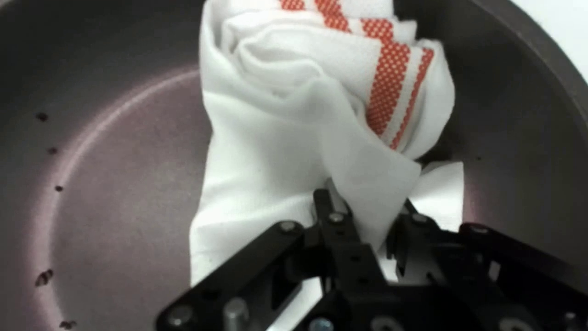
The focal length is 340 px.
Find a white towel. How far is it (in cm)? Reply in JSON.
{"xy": [327, 90], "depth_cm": 13.6}
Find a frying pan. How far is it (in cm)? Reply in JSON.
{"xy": [104, 132], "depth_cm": 17.2}
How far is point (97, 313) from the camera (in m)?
0.202
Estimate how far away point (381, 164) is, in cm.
13.3
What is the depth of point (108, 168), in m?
0.177
